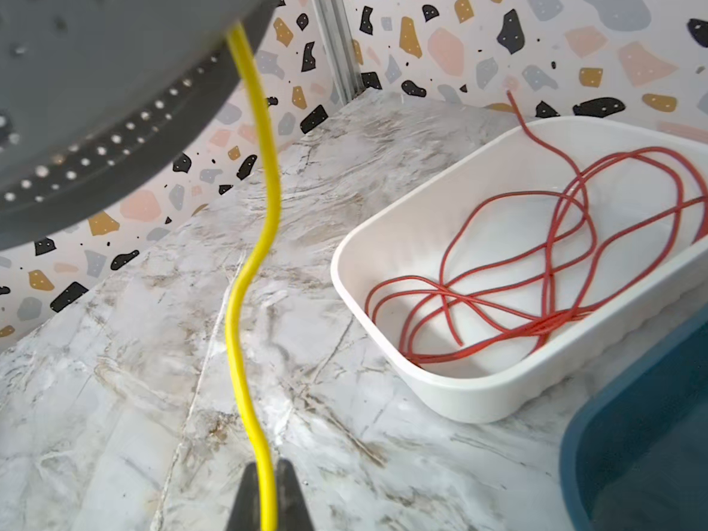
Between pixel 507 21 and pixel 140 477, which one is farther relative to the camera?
pixel 507 21

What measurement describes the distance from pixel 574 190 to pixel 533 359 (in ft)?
0.64

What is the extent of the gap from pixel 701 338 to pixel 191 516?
317mm

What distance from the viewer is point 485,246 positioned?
1.241 ft

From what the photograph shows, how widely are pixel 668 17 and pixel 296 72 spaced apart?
457 mm

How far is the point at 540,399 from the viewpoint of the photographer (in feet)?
0.95

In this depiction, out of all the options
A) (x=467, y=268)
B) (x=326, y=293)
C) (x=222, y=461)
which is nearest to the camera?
(x=222, y=461)

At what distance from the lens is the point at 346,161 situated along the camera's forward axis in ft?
1.80

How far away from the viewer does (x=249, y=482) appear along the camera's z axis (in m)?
0.08

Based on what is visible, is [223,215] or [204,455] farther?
[223,215]

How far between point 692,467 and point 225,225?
465mm

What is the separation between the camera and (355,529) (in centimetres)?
25.8

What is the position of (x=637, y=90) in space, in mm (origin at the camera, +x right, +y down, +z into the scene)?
(256, -155, 441)

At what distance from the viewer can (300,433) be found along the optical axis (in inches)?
12.03

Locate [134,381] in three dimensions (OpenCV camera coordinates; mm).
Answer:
(-224, 112, 378)

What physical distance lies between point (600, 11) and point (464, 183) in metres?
0.20

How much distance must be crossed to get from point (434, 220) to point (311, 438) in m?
0.20

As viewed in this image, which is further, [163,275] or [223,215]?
[223,215]

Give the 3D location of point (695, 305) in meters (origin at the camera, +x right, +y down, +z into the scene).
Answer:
(0.209, 0.022, 0.311)

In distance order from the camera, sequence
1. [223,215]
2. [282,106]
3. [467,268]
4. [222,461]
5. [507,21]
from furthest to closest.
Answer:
1. [282,106]
2. [223,215]
3. [507,21]
4. [467,268]
5. [222,461]

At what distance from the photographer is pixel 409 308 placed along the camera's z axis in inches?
13.92

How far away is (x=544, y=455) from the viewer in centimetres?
26.8

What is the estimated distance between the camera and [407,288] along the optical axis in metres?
0.36
